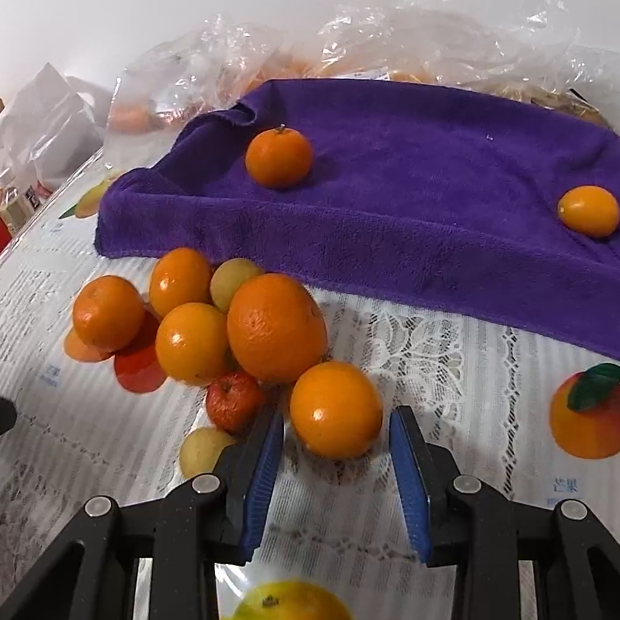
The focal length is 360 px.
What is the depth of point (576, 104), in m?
0.241
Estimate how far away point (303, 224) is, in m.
0.152
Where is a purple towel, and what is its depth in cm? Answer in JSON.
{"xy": [431, 192], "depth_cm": 20.7}
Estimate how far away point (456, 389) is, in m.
0.136
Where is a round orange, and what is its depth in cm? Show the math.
Position in the image: (277, 333)
Endpoints: (235, 357), (312, 299)
Size in the image = √((312 - 235)² + (357 - 299)²) = 96 px
Real size ≈ 3.5 cm
Depth = focal length · real size / size in the image = 360 · 3.5 / 96 = 13.1 cm
